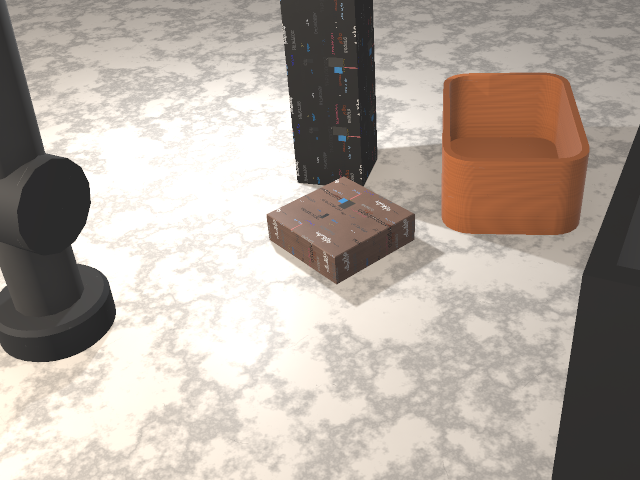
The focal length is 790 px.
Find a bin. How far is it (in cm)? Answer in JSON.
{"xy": [512, 131], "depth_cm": 92.2}
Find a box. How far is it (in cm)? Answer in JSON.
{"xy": [341, 228], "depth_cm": 74.3}
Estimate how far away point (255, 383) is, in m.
0.63
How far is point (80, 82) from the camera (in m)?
1.16
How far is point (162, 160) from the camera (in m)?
0.94
